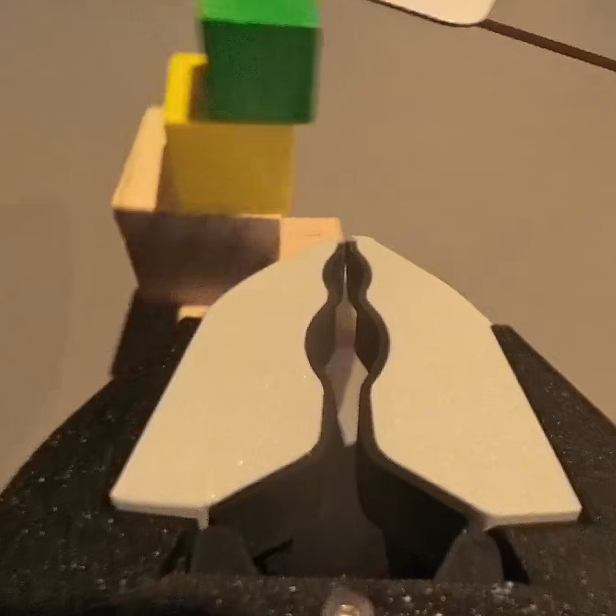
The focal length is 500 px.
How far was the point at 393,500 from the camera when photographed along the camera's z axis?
7.2cm

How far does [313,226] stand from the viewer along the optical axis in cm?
16.6

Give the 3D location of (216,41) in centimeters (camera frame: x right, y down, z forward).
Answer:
(-1.8, -5.6, 10.0)

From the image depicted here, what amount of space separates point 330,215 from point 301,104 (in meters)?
0.13

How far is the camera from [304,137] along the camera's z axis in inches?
10.68

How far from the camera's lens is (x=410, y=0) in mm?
373

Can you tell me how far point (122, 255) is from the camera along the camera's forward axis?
0.22 meters

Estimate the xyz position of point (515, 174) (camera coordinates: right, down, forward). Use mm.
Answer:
(120, -78, 269)

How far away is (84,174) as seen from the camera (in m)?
0.24

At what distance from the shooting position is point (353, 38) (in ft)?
1.11

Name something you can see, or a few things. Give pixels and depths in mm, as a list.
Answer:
- four-cube tower (231, 156): 121 mm

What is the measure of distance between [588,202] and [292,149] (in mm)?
215

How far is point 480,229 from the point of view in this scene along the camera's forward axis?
0.24 m
